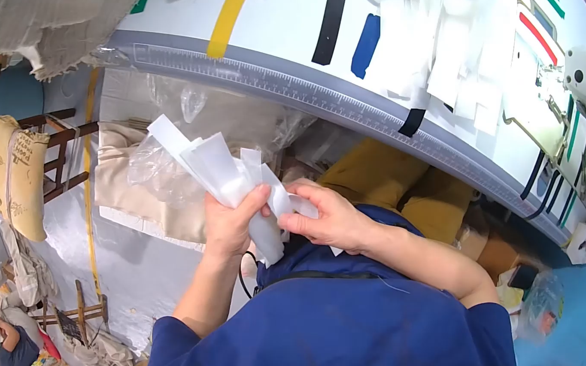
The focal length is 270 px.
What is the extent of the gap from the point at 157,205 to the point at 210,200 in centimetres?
39.2

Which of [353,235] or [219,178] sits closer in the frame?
[219,178]

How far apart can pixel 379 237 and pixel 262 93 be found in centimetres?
20.6

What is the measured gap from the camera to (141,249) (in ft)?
3.75

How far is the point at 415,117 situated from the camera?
249 mm

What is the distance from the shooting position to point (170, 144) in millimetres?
259

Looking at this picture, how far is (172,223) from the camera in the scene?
0.56 meters

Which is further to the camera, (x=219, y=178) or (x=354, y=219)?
(x=354, y=219)

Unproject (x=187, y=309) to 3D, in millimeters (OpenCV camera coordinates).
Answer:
(-149, 185, 330)

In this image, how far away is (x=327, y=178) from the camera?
47.3cm

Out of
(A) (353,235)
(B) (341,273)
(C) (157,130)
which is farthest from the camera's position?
(B) (341,273)

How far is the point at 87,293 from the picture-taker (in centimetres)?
121.6

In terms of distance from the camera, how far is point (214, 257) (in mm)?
299

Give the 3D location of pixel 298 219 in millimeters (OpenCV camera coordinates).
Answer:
(7, 41, 291)

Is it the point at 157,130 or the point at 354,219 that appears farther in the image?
the point at 354,219

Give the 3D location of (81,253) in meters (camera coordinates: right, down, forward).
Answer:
(-1.178, 0.394, 1.095)

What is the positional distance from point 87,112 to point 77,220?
58.0 centimetres

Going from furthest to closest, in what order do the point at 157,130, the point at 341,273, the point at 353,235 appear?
the point at 341,273 → the point at 353,235 → the point at 157,130

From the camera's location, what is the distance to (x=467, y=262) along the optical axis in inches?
11.27

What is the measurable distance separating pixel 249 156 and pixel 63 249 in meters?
1.60

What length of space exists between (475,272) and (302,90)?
0.32 meters

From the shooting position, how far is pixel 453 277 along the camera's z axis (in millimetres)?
284

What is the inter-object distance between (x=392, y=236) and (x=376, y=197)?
16.5cm
